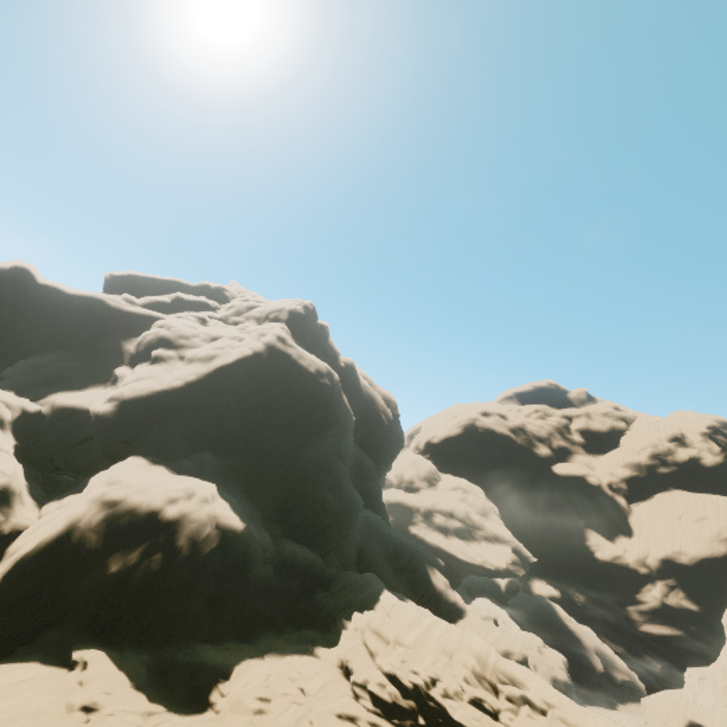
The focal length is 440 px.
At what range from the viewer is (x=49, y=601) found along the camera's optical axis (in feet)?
68.7

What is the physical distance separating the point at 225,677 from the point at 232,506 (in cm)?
959

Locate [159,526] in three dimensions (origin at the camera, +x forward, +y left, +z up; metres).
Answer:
(23.96, 10.73, -8.51)

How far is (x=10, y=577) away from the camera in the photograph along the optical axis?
20535 millimetres

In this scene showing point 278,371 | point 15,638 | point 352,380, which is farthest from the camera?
point 352,380

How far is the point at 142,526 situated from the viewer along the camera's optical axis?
23754 millimetres

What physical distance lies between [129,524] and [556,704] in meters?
21.9

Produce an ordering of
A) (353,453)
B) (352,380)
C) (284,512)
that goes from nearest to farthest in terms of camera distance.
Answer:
(284,512) → (353,453) → (352,380)

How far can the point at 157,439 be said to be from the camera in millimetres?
31671

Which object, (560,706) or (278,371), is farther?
(278,371)

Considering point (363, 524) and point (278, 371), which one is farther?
point (363, 524)

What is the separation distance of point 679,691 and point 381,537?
146 ft

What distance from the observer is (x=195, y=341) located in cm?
4334

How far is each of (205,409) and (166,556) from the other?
15.9m

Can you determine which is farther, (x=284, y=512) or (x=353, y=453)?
(x=353, y=453)

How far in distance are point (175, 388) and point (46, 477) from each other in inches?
389

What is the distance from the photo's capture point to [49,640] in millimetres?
19480

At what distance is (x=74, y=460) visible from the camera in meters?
29.8

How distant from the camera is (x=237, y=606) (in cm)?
2634

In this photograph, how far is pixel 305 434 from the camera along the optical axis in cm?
4073

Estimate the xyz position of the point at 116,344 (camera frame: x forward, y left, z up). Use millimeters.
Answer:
(41485, 23014, 1861)

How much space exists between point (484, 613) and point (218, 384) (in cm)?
3433

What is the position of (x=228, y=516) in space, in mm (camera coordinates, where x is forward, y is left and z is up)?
(26674, 7897, -8924)
